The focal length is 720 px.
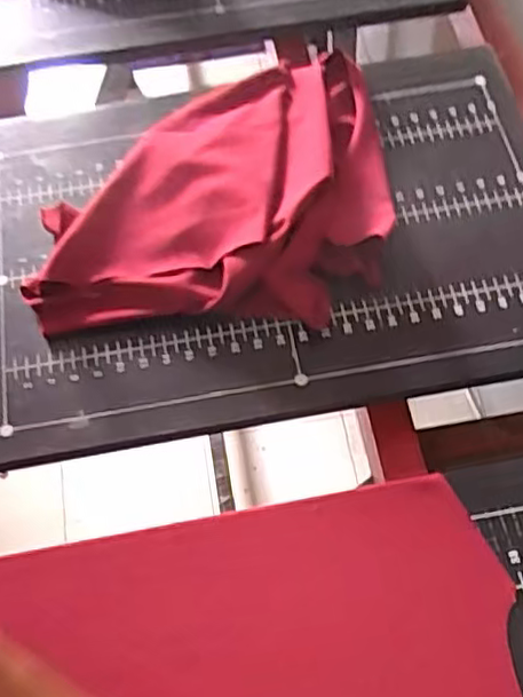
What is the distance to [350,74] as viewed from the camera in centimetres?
82.3

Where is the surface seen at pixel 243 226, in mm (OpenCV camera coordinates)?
(-15, -102, 665)

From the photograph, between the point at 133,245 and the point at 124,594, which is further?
the point at 133,245

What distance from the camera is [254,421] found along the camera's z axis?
61.1 centimetres

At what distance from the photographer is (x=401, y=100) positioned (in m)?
0.814

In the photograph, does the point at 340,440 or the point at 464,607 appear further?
the point at 340,440

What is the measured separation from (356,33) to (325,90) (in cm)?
16.4

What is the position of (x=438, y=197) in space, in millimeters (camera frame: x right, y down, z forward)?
(173, -141, 734)

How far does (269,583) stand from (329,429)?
1.075 metres

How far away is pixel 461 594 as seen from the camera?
501 millimetres

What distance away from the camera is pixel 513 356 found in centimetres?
62.8

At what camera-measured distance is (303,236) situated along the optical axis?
2.174 ft

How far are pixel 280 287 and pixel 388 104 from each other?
0.283 meters

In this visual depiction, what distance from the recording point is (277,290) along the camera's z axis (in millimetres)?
656

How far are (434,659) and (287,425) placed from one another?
109.4 centimetres

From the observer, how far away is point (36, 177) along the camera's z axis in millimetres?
785

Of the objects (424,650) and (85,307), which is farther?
(85,307)

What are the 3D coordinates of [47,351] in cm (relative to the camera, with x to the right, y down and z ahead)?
(-18.9, 0.7, 65.9)

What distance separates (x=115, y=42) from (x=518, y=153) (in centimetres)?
47.3

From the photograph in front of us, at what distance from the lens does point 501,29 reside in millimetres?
1048

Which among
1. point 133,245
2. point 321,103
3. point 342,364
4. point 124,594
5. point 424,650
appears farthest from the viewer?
point 321,103

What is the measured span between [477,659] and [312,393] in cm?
25.4

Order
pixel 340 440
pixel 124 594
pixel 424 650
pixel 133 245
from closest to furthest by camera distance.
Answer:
pixel 424 650
pixel 124 594
pixel 133 245
pixel 340 440
